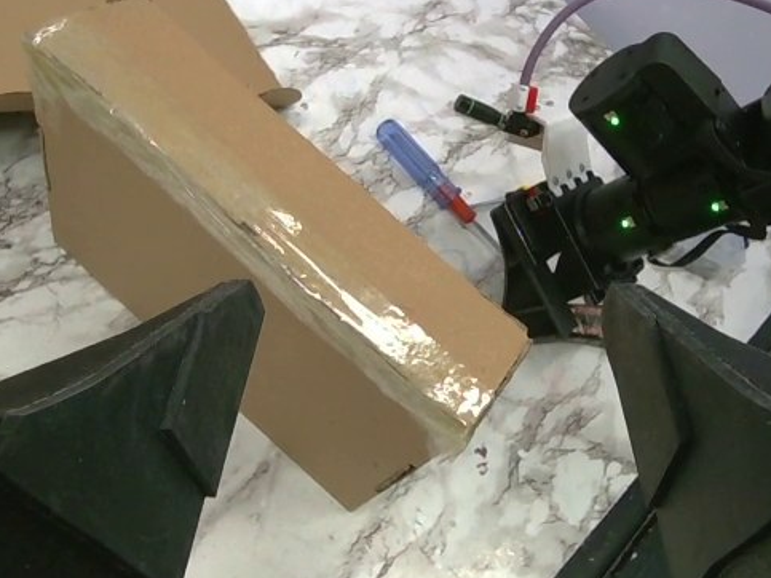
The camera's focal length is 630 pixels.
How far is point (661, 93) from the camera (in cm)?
34.0
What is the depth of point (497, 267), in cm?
55.0
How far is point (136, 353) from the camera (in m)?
0.096
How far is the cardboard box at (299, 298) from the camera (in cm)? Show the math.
Actual size ≈ 25.3 cm
Edge pixels: (31, 62), (463, 443)
Size in pixels = √((463 - 31)² + (443 - 62)²) = 576 px
Distance = focal length · actual size / size in pixels = 630 · 25.3 / 576 = 27.7 cm
